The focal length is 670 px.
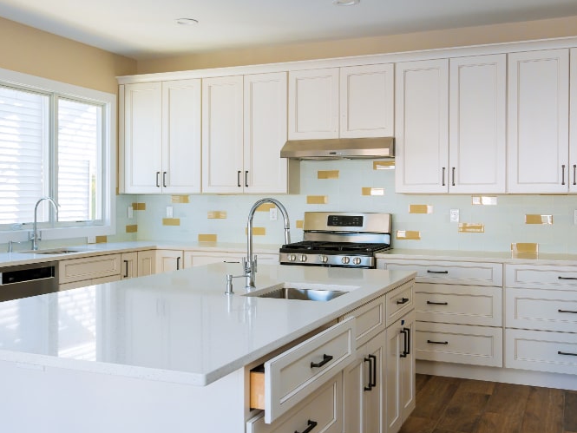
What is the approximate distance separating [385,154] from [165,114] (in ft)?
6.58

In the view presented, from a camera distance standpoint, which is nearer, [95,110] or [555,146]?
[555,146]

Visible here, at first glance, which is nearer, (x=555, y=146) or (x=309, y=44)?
(x=555, y=146)

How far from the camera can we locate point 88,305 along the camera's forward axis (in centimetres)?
232

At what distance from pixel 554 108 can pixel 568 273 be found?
3.67 ft

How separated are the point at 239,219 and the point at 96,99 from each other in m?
1.59

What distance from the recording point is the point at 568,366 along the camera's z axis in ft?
14.5

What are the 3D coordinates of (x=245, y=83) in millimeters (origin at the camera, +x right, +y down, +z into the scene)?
(-355, -1081, 5456)

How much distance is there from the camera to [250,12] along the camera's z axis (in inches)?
182

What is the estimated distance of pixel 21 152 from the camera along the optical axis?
15.9ft

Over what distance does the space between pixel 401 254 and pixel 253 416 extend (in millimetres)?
3216

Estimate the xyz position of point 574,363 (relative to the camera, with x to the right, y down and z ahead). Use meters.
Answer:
(1.85, 0.95, 4.41)

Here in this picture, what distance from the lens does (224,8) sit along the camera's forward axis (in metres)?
4.51

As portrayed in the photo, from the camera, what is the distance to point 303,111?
528 cm

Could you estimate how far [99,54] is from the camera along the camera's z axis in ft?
18.6

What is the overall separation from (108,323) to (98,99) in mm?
4001

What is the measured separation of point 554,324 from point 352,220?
5.56 ft

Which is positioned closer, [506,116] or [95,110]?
[506,116]

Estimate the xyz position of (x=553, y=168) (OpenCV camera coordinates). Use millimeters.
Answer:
(1782, -321, 4624)

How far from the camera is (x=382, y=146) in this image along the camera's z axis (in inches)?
194

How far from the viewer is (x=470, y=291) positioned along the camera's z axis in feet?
15.1
